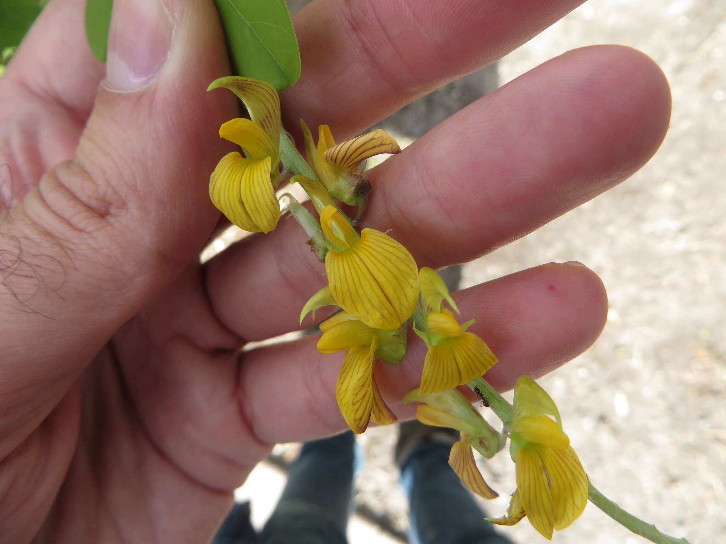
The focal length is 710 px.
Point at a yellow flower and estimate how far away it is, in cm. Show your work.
Position in the image: (258, 159)
Opposite edges: (247, 229), (252, 80)
Apparent size = √((252 - 247)² + (229 - 80)²) = 149 px
Actual size ≈ 2.7 cm
Distance = focal length · actual size / apparent size = 710 · 2.7 / 149 = 12.9 cm
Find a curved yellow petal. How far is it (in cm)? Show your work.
Position in the image: (374, 280)
Opposite edges: (324, 230), (405, 320)
Apparent size = √((405 - 324)² + (320 - 230)²) = 121 px
Actual size ≈ 2.0 cm
Distance = focal length · actual size / apparent size = 710 · 2.0 / 121 = 11.7 cm
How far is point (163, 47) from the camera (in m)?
0.142
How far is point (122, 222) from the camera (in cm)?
14.8
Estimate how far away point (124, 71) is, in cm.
14.6
